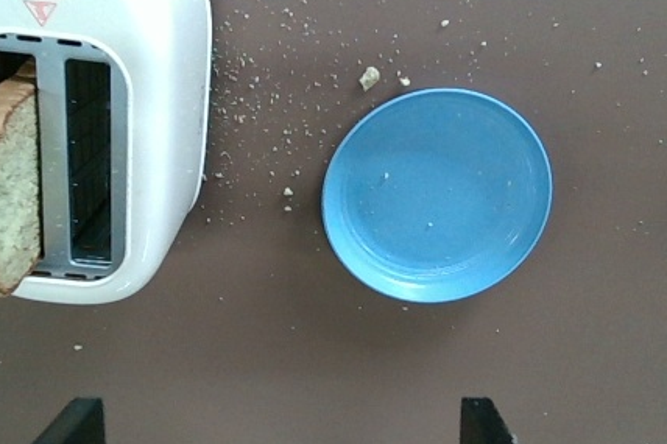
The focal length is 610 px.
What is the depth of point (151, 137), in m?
0.350
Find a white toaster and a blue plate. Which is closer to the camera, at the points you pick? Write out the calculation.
White toaster: at (155, 53), depth ≈ 33.6 cm
Blue plate: at (438, 193), depth ≈ 53.7 cm
Compare the depths: 33.6 < 53.7
Answer: white toaster
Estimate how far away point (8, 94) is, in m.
0.325
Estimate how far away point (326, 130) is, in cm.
51.8
